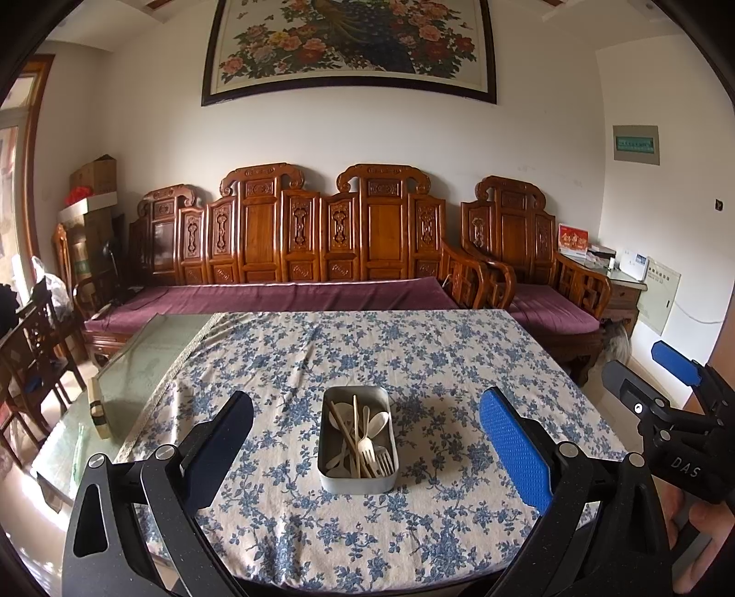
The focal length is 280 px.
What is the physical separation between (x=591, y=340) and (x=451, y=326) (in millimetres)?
927

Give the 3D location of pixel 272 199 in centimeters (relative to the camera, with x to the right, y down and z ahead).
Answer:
(-53.0, -63.8, 143.4)

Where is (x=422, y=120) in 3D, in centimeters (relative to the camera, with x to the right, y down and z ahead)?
(31.6, -110.1, 132.7)

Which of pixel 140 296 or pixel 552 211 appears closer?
pixel 140 296

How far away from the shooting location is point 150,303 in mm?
1238

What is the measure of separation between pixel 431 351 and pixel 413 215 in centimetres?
98.7

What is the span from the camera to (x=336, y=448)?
0.46 meters

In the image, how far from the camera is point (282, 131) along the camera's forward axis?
1.32 metres

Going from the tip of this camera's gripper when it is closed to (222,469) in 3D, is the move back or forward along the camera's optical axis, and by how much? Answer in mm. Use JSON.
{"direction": "back", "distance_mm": 53}

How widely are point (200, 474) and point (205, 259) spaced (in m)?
1.74

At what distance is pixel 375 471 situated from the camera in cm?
40.2

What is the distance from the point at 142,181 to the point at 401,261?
6.116 feet

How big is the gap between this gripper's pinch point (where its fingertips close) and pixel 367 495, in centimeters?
34.9

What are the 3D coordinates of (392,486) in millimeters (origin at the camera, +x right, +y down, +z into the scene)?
(40, 271, 381)

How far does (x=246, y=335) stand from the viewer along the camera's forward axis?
0.79 meters

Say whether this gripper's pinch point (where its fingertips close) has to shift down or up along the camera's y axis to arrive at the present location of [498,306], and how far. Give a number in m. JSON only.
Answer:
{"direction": "up", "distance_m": 0.061}

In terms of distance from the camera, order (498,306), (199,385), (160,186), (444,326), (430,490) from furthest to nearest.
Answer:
1. (160,186)
2. (498,306)
3. (444,326)
4. (199,385)
5. (430,490)

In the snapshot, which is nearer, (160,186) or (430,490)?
(430,490)

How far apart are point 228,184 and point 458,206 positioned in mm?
1366

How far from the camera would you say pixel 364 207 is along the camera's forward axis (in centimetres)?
147.2

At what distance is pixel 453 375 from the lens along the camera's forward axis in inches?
25.57

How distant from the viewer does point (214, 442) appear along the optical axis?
7.7 cm

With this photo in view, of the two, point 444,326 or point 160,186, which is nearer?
point 444,326

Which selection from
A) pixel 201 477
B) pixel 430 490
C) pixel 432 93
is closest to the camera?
pixel 201 477

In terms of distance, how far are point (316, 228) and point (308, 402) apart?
1141mm

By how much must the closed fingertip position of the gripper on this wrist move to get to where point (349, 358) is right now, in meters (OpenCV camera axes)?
(-0.044, 0.082, 0.579)

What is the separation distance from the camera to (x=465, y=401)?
567 mm
